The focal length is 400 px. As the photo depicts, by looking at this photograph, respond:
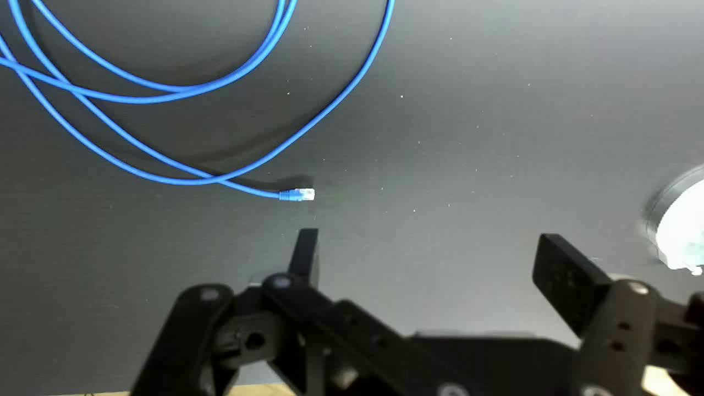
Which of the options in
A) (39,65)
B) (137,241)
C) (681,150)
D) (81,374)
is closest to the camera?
(39,65)

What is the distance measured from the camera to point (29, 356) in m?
0.560

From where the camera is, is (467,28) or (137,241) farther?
(137,241)

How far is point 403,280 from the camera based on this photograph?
22.88 inches

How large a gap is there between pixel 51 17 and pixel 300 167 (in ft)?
0.860

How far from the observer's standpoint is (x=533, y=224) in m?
0.559

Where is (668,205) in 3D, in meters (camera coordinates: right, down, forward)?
(0.432, 0.008, 0.556)

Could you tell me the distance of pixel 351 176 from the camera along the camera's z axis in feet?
1.576

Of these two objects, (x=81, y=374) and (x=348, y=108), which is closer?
(x=348, y=108)

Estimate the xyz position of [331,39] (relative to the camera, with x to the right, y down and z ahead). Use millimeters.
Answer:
(-23, -158, 399)

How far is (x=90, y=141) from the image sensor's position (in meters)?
0.418

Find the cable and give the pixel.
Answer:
(181, 181)

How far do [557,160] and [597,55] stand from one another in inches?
5.02

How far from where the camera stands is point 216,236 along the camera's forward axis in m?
0.498

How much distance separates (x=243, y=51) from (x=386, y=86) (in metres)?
0.149

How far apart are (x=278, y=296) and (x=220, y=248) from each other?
1.403ft

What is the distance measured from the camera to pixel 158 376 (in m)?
0.080

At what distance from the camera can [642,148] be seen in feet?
1.703
